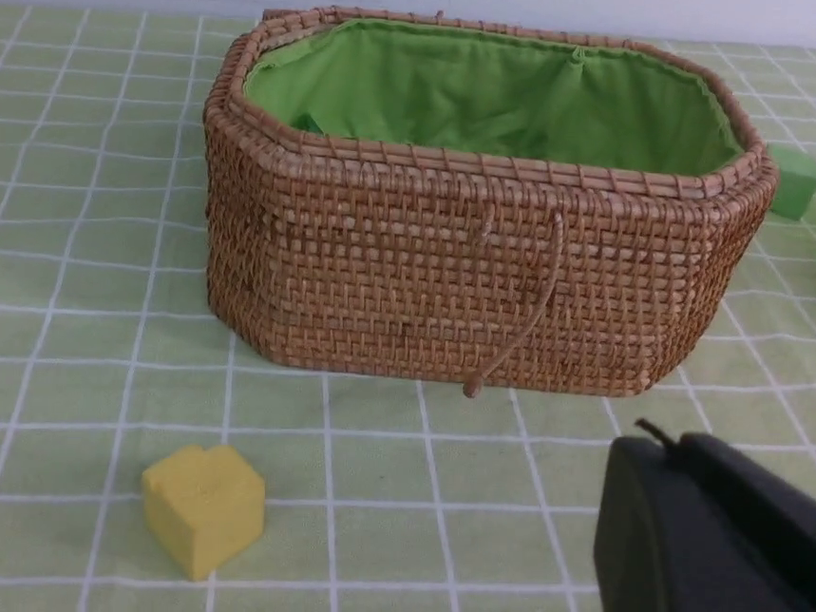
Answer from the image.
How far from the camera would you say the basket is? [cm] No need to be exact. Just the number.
39
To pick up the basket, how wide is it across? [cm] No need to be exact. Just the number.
26
